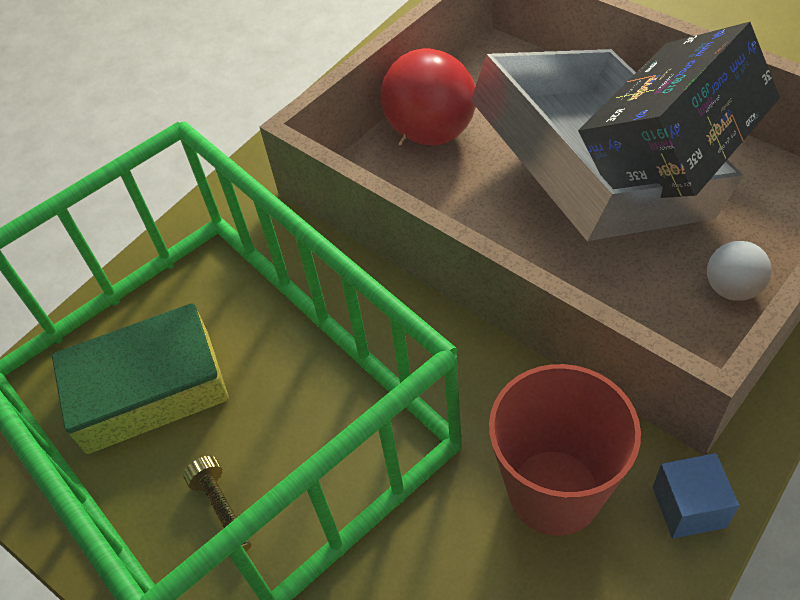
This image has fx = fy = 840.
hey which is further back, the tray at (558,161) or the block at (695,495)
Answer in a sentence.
Comparing the block at (695,495) and the tray at (558,161), the more distant object is the tray.
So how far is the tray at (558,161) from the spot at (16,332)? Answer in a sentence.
The real-world distance between the tray at (558,161) and the spot at (16,332) is approximately 119 cm.
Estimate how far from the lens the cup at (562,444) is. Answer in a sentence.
In this image, the depth of the cup at (562,444) is roughly 54 cm.
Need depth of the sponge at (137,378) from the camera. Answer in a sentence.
The camera is separated from the sponge at (137,378) by 57 cm.
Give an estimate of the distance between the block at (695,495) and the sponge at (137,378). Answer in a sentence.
distance from the block at (695,495) to the sponge at (137,378) is roughly 37 cm
